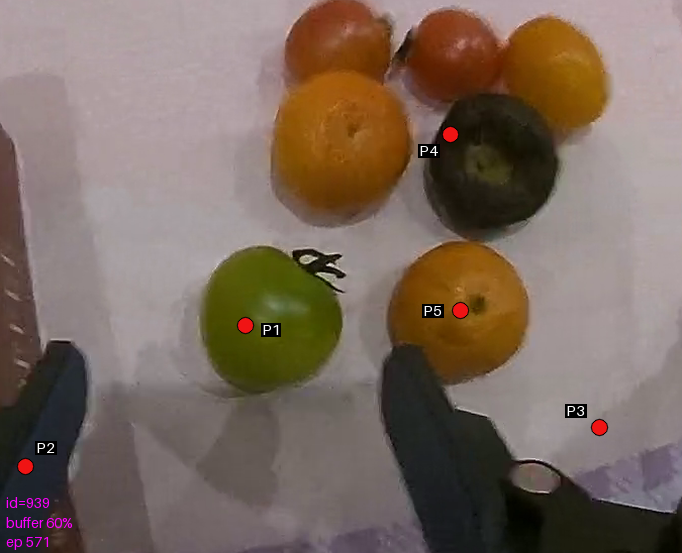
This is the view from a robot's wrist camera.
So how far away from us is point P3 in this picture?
about 19.0cm
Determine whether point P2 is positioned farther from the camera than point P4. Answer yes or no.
no
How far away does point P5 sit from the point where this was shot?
about 16.7cm
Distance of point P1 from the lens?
about 15.3cm
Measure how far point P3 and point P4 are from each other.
about 10.7cm
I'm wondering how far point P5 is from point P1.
about 5.7cm
